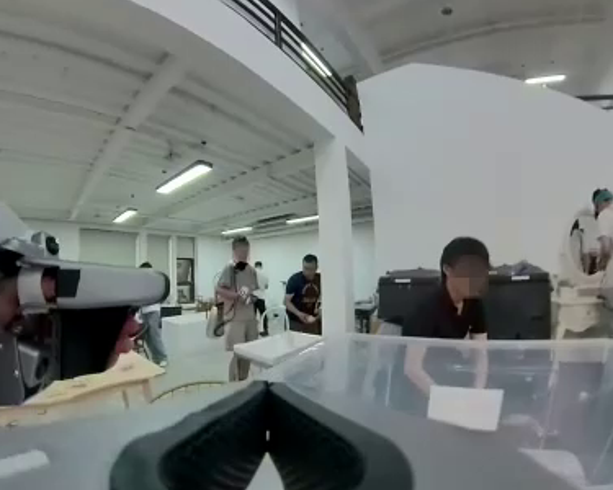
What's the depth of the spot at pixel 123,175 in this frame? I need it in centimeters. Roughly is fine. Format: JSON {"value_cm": 291}
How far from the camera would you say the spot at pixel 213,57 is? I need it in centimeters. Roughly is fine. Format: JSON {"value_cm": 125}
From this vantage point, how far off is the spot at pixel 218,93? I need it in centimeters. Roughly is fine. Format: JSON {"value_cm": 189}
